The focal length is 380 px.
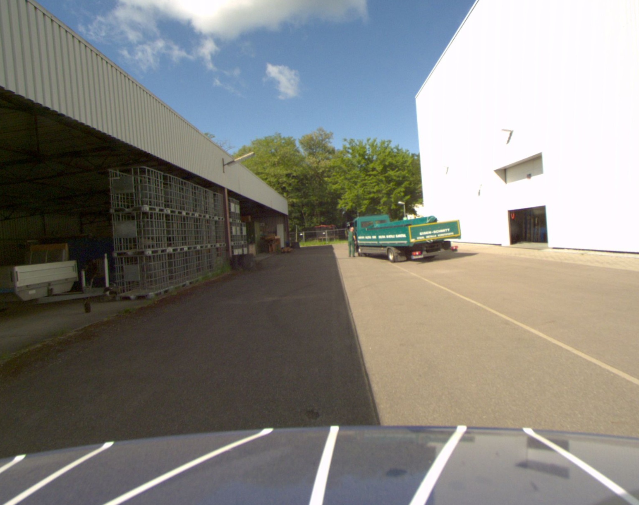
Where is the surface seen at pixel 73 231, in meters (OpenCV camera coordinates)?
(-18.15, -1.62, 28.72)

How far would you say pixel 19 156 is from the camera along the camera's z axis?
13.8 meters

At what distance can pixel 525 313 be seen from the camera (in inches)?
270

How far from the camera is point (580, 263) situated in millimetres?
12121

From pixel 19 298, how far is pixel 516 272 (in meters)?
13.1

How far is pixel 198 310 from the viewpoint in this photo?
30.0ft

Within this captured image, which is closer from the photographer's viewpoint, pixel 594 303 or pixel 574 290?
pixel 594 303

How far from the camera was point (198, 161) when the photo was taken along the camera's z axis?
13.9 meters

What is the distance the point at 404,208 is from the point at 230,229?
125ft

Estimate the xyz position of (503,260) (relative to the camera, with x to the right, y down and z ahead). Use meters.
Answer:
(7.71, 0.31, 15.36)

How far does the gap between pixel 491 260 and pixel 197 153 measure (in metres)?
12.7

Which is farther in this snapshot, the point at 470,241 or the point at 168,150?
the point at 470,241

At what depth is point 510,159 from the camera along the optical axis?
61.9 ft

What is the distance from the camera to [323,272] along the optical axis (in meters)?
15.8

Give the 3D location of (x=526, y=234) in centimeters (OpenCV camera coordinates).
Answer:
(1332, -113, 2356)

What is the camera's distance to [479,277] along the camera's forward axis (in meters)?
11.7

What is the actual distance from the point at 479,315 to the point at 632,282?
14.7ft

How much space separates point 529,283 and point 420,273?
4.65m

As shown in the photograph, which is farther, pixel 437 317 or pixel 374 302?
pixel 374 302

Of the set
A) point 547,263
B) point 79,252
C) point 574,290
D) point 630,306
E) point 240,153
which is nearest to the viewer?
point 630,306

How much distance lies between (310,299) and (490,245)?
55.6 feet

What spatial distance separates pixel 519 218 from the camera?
2434cm

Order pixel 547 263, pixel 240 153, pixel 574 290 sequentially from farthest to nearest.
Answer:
pixel 240 153
pixel 547 263
pixel 574 290
